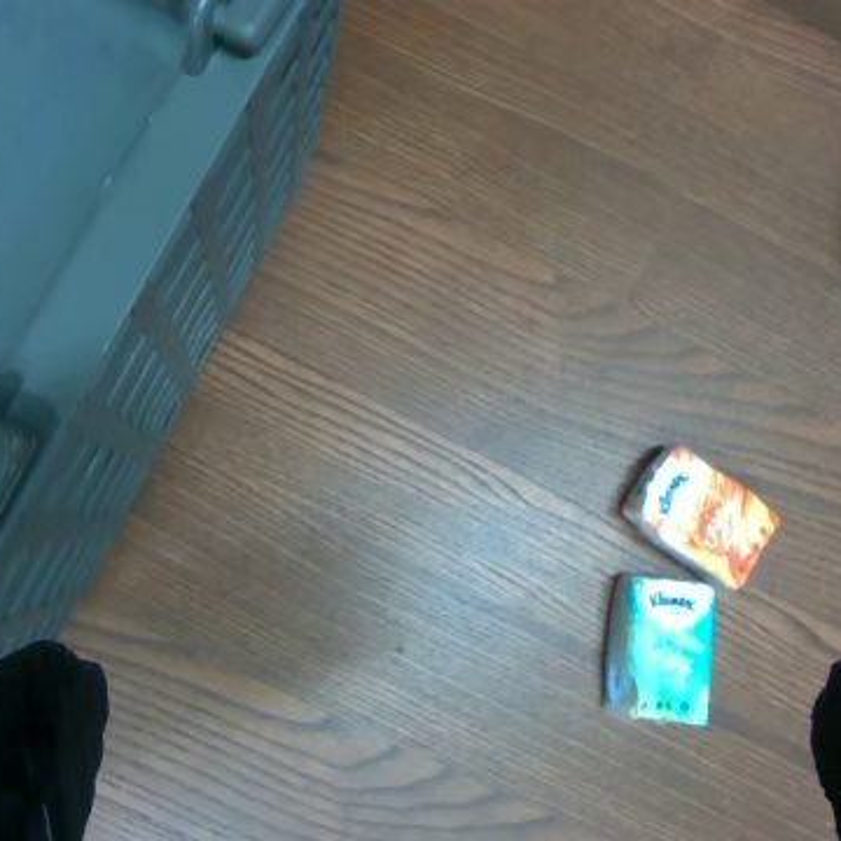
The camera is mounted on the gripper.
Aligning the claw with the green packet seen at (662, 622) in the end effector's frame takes 11.1 cm right and 20.2 cm down.
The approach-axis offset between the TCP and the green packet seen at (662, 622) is 24.7 cm.
